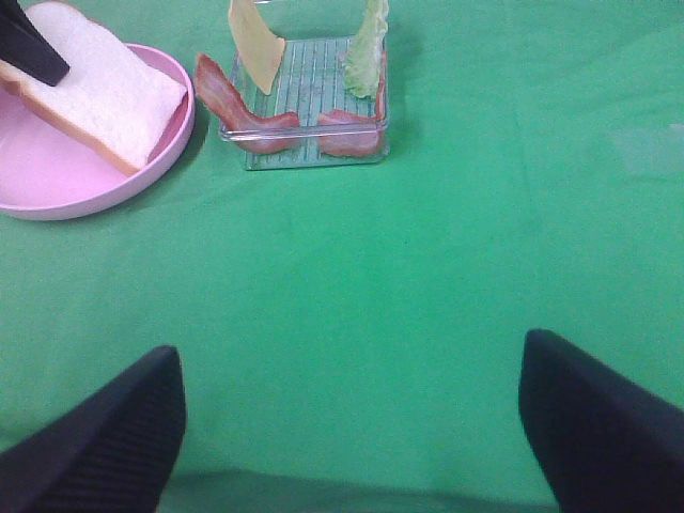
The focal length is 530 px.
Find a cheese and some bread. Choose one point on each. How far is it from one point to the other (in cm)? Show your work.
Cheese: at (260, 47), depth ≈ 49.6 cm
Bread: at (114, 104), depth ≈ 44.8 cm
Gap across the image ≈ 13.0 cm
Depth gap = 49.6 - 44.8 = 4.8 cm
Total distance = sqrt(gap across the image^2 + depth gap^2) = sqrt(13.0^2 + 4.8^2) = 13.9 cm
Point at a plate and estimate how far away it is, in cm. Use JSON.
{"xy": [53, 179], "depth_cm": 45.7}
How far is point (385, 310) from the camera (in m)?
0.360
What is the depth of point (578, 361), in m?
0.099
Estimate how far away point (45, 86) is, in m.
0.410
